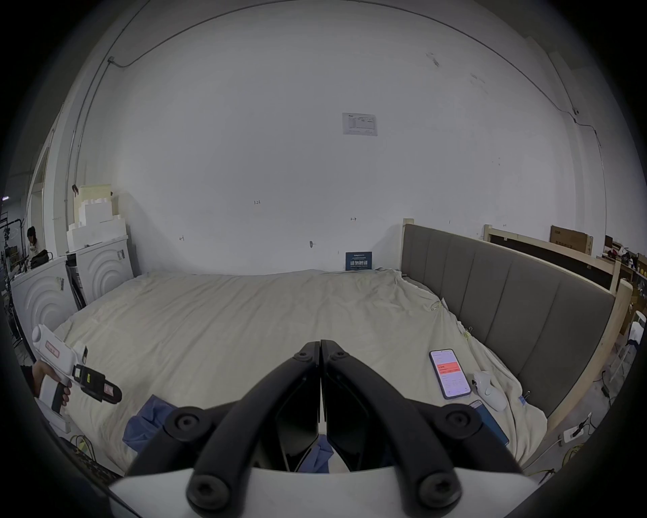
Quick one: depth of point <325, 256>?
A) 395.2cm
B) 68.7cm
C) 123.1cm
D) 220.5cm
C)

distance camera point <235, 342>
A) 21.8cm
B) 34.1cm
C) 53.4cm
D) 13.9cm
C)

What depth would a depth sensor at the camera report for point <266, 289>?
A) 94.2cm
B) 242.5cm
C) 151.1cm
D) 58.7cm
A)

